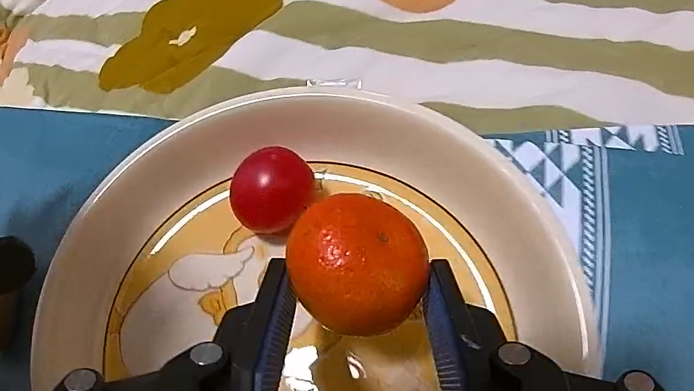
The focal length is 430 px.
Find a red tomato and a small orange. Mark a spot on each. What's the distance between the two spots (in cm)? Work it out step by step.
Red tomato: pixel (271, 184), depth ≈ 15.2 cm
Small orange: pixel (356, 260), depth ≈ 10.0 cm
Difference across the image ≈ 3.4 cm
Depth difference = 15.2 - 10.0 = 5.2 cm
Total distance = √(difference across the image² + depth difference²) = √(3.4² + 5.2²) = 6.2 cm
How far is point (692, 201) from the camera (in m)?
0.14
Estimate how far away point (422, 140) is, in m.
0.15
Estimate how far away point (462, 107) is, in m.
0.43
